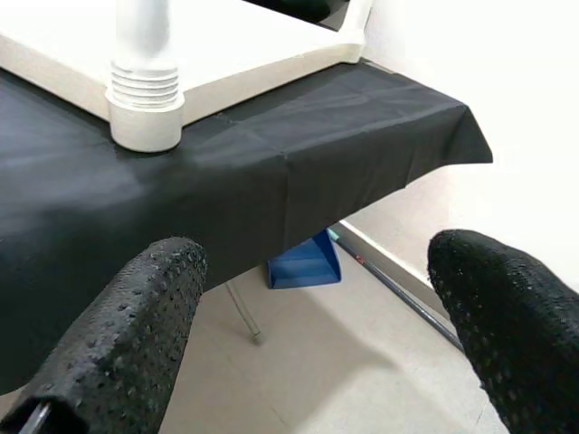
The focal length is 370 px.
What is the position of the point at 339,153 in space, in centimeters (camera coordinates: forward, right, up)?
(37.1, 4.7, 6.4)

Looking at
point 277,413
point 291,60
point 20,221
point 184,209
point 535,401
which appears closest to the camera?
point 535,401

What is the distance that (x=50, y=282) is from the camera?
0.679 feet

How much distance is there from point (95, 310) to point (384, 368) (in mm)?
1062

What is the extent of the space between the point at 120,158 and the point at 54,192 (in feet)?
0.169

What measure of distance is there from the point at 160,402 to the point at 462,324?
67 mm

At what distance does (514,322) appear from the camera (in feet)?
0.227

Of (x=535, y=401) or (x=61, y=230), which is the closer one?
(x=535, y=401)

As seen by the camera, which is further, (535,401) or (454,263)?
(454,263)

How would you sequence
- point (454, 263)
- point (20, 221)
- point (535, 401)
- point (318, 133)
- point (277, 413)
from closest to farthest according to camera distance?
point (535, 401) < point (454, 263) < point (20, 221) < point (318, 133) < point (277, 413)

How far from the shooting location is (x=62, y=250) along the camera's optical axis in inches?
8.10

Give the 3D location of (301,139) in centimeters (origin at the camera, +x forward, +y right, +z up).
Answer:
(35.1, 0.8, 7.4)

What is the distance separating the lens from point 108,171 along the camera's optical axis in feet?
0.817

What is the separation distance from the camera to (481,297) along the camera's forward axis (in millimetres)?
79

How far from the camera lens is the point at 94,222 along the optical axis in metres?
0.218

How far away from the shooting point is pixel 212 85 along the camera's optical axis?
356 mm

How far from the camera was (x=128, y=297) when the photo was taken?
6.5 centimetres

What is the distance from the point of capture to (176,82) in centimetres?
26.5

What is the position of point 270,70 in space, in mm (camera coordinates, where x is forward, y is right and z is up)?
(439, -28, 176)

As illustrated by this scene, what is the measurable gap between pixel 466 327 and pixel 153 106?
0.245 m

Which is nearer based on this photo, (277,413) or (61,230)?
(61,230)

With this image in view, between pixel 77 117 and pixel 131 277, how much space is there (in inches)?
11.16

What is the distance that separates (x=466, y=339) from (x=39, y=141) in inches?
11.73
